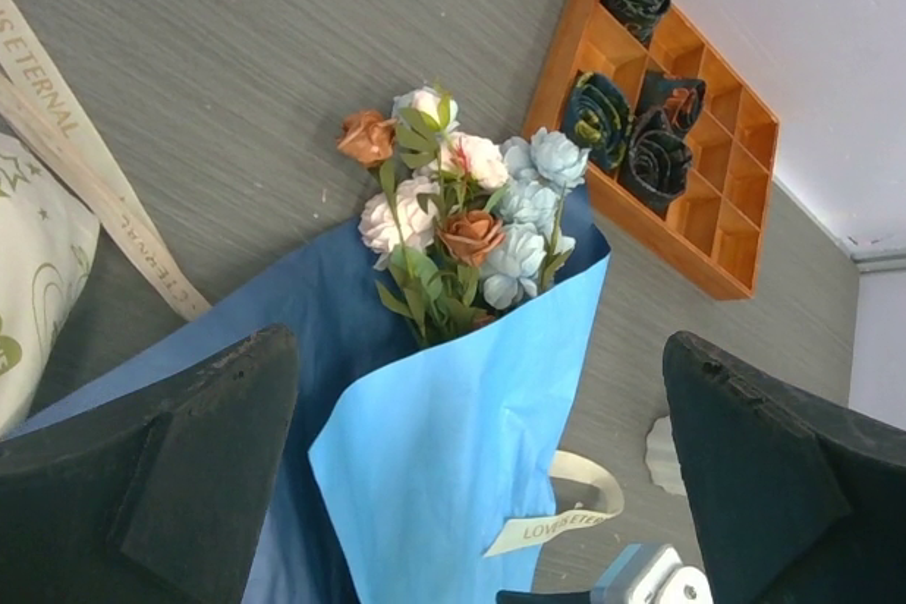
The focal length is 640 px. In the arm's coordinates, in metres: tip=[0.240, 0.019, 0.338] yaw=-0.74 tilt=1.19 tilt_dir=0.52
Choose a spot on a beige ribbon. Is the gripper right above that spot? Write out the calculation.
Beige ribbon: pixel (28, 94)
Spot straight below the gripper: (173, 367)
Offset right in the picture ≈ -0.097 m
Offset up in the picture ≈ 0.157 m
Picture right, in the arm's axes = (cos(yaw), sin(yaw)) = (cos(-0.74), sin(-0.74)) = (0.738, -0.674)
Picture up, in the arm's axes = (-sin(yaw), cos(yaw)) = (0.674, 0.738)
Move = offset right × picture right + offset up × picture up = -0.097 × (0.738, -0.674) + 0.157 × (0.674, 0.738) = (0.034, 0.181) m
Target = tip + move = (0.240, 0.019) + (0.034, 0.181) = (0.274, 0.200) m
Distance to move = √(0.034² + 0.181²) = 0.184 m
Lined up (within 0.02 m)? 0.184 ≥ 0.02, so no
